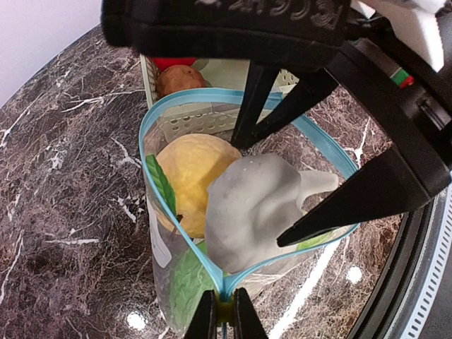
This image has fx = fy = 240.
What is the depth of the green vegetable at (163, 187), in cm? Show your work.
Actual size ~ 3.6 cm
Endpoints: (147, 156), (175, 208)
Size in the image = sqrt((175 - 147)**2 + (208 - 156)**2) = 59 px
Depth = focal length * actual size / size in the image = 240 * 3.6 / 59 = 14.6 cm
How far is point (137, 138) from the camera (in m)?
0.32
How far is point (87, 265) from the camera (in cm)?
25.0
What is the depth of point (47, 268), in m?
0.24
